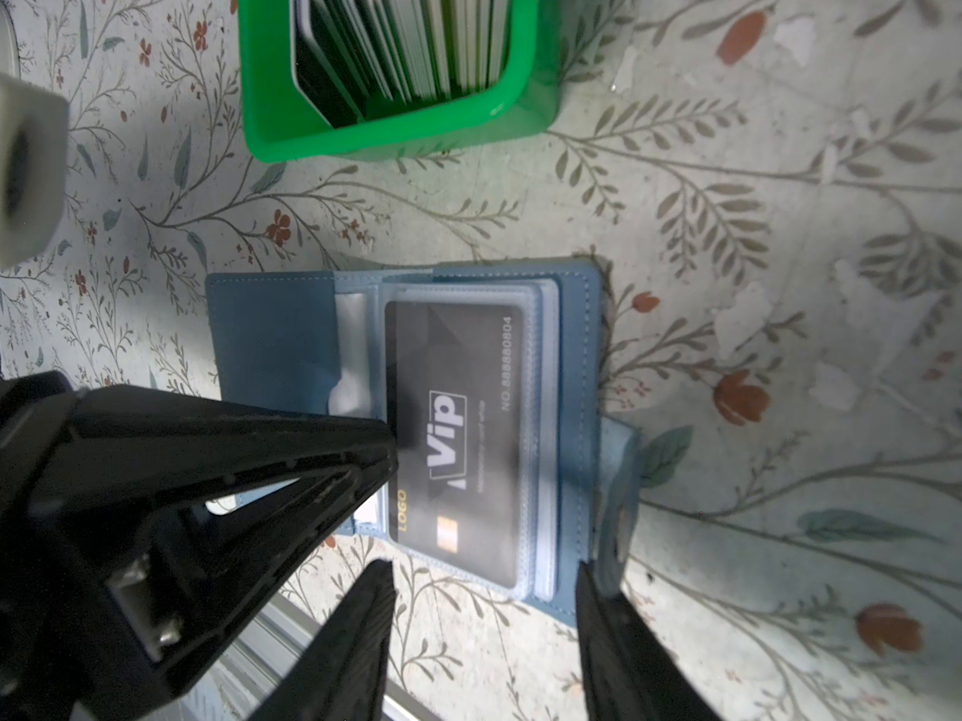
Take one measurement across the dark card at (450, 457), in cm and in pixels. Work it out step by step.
Actual span ≈ 8.5 cm
Edges: (448, 562), (455, 303)
Span in pixels = √((455 − 448)² + (562 − 303)²) = 259 px
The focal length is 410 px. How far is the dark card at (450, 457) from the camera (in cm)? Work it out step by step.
Distance = focal length × actual span / span in pixels = 410 × 8.5 / 259 = 13.5 cm
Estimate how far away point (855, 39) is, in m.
0.09
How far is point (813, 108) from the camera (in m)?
0.09
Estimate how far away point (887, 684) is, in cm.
9.4
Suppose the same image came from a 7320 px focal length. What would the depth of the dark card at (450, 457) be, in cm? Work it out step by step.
Distance = focal length × actual span / span in pixels = 7320 × 8.5 / 259 = 240.2 cm
